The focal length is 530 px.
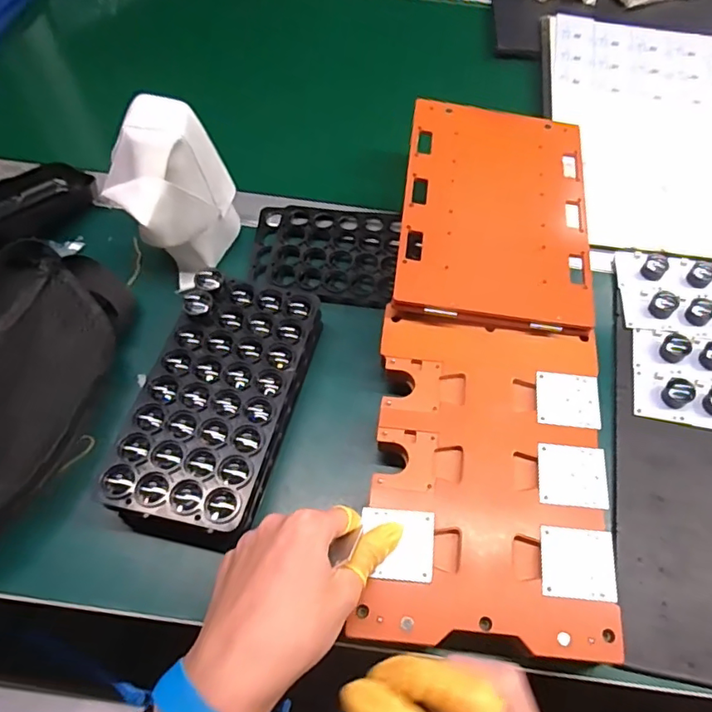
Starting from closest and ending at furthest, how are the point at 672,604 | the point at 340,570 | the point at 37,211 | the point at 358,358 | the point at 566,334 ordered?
the point at 340,570 < the point at 672,604 < the point at 566,334 < the point at 358,358 < the point at 37,211

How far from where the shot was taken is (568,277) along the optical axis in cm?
42.6

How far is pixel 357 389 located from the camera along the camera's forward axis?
0.451 metres

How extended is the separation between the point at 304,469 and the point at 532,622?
193 mm

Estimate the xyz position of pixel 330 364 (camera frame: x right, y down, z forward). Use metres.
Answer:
(-0.020, 0.009, 0.457)

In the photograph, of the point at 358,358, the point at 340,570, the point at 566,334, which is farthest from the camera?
the point at 358,358

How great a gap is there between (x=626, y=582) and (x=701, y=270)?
0.296 metres

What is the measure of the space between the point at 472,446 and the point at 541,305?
0.421ft

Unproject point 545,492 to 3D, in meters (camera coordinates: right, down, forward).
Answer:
(0.130, 0.094, 0.350)

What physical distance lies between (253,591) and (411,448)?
0.482 feet

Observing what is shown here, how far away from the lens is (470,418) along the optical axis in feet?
1.262

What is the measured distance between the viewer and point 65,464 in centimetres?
39.1

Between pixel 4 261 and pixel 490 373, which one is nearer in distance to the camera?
pixel 490 373

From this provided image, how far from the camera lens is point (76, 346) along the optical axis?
0.436 meters

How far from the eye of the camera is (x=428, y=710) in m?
0.210

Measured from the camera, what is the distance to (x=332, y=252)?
500 mm

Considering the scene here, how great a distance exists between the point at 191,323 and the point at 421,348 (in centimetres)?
17.8

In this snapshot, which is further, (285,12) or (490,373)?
(285,12)

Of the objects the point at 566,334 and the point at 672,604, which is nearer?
the point at 672,604

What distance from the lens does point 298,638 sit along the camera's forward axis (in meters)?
0.266

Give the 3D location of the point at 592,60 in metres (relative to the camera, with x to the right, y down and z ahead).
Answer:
(0.283, -0.349, 0.642)

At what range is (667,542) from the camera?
1.171 ft

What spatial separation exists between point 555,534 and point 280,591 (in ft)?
0.594
